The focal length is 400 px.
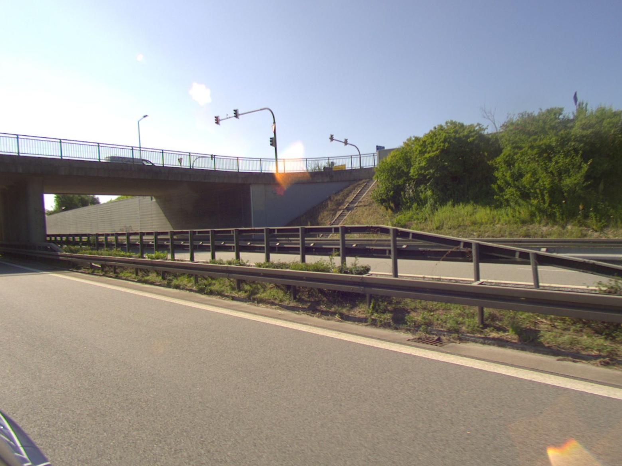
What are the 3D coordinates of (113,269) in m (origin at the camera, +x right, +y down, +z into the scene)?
(-8.00, 1.44, 16.49)

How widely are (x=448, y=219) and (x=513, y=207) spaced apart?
3.61 m

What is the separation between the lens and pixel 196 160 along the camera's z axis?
31769 millimetres

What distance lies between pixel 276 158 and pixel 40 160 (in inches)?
694

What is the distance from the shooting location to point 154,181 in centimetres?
2960

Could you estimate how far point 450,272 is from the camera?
9.88 m

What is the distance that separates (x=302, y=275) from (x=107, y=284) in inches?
338

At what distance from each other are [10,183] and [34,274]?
14.4 m

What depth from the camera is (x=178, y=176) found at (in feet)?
100.0

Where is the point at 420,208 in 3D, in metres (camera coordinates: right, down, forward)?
(7.27, -1.57, 26.16)

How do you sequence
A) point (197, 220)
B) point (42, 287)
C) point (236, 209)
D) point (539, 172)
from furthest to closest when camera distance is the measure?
1. point (197, 220)
2. point (236, 209)
3. point (539, 172)
4. point (42, 287)

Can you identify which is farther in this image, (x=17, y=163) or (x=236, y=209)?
(x=236, y=209)

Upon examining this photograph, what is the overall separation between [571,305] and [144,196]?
157 ft

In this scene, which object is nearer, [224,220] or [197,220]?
[224,220]

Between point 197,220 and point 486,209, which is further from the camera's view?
point 197,220

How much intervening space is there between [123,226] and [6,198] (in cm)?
2580

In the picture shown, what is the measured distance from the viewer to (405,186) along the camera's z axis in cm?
2773

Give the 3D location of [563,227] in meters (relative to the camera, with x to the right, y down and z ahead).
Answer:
(12.30, -0.24, 18.94)

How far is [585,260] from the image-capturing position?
18.8 feet

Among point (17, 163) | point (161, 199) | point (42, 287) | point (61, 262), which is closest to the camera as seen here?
point (42, 287)

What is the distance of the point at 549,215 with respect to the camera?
1981 cm

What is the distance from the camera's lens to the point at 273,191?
3606 centimetres

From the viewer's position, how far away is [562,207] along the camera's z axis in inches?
762
